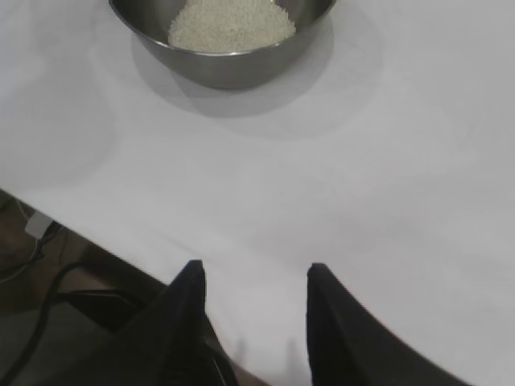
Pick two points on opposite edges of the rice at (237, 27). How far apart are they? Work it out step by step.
Real span ≈ 10.8 cm
Endpoints: (169, 27), (295, 27)
Span in the image = 295 − 169 = 126 px
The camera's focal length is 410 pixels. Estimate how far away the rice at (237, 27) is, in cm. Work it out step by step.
Depth = focal length × real span / span in the image = 410 × 10.8 / 126 = 35.1 cm
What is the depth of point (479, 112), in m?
0.33
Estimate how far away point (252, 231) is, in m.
0.29
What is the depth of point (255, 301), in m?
0.27
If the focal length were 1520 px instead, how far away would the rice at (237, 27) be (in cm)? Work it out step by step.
Depth = focal length × real span / span in the image = 1520 × 10.8 / 126 = 130.3 cm
